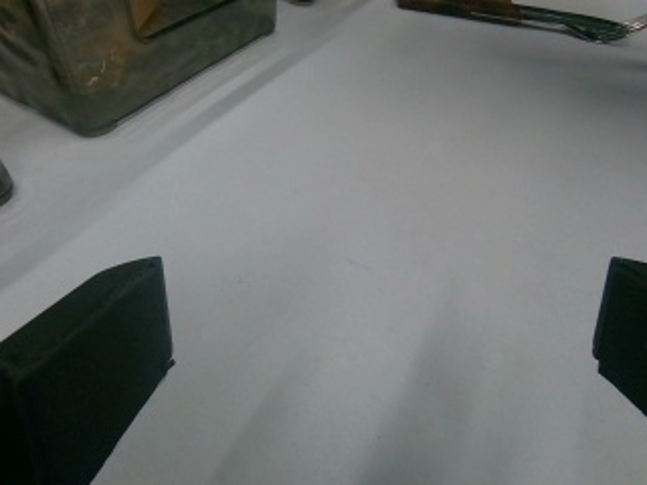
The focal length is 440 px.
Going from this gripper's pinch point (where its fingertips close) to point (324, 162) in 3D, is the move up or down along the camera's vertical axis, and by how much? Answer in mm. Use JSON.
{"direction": "up", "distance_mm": 45}

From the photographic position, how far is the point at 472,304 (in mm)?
164

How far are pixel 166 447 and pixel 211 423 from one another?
13mm

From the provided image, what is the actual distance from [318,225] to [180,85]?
0.381ft

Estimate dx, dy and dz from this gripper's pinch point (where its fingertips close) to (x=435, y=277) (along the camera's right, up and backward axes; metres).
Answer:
(0.030, -0.006, -0.057)

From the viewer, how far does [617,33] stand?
34.8 cm

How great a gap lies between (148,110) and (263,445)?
0.167 meters

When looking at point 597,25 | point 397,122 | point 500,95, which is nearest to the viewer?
point 397,122

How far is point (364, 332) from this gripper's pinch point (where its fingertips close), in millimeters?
45

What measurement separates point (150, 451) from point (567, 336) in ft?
0.474

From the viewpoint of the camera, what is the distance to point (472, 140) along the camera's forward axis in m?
0.233

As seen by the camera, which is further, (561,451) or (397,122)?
(397,122)

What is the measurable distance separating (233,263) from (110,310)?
0.092 meters

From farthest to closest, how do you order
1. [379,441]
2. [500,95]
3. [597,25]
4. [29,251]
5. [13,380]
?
[597,25], [500,95], [29,251], [379,441], [13,380]

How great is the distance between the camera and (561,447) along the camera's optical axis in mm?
132

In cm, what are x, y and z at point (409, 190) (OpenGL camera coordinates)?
(4.0, 2.4, -20.1)

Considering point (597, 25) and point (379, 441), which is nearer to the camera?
point (379, 441)

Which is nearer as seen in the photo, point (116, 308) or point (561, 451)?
point (116, 308)

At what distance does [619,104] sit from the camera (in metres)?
0.279

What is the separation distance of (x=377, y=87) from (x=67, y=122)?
0.527ft

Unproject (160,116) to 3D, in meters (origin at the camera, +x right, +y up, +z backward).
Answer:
(-0.078, 0.061, -0.215)

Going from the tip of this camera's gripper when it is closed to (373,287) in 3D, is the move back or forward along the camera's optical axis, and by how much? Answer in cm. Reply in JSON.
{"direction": "forward", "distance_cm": 5.1}

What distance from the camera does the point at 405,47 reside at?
29.4 cm

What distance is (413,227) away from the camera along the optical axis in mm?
187

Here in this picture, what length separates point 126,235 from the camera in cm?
16.7

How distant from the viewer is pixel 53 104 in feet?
0.627

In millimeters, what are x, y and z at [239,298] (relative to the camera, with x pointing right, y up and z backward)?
(-29, -19, -155)
